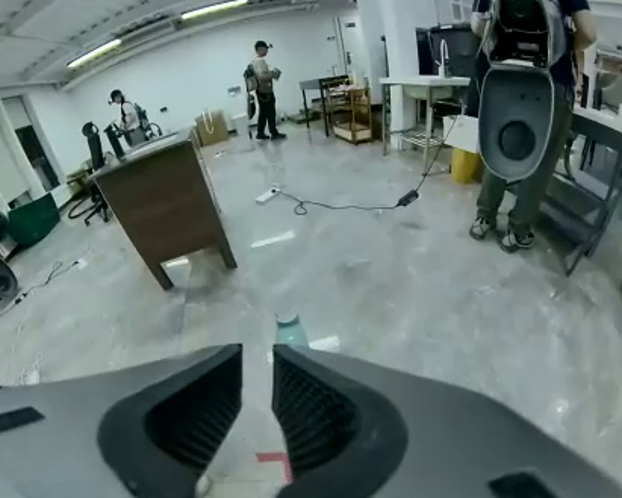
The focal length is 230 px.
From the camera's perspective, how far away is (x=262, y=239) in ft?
4.709

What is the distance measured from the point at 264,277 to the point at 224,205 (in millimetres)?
1008

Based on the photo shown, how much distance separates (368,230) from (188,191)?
1.040 m

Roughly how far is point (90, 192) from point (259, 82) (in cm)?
285.5

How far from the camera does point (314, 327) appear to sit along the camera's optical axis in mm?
948

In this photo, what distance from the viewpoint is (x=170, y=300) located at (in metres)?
1.082

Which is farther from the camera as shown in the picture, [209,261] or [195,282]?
[209,261]

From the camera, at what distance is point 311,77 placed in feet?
14.496

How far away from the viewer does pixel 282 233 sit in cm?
147.2

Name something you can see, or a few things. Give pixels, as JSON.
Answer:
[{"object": "backpack", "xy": [522, 55]}, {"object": "dustpan", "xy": [294, 329]}]

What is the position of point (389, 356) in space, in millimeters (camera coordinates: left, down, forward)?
(-302, 395, 830)

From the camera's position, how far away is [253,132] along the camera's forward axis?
4.355m

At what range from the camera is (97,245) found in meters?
1.570

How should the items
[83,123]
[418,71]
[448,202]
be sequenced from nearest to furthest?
[448,202] → [418,71] → [83,123]

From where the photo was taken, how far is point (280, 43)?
12.556 ft

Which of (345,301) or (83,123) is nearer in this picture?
(345,301)

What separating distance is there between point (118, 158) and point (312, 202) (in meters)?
1.333

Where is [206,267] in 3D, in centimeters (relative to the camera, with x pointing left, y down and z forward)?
(61.9, 11.7, 127.4)
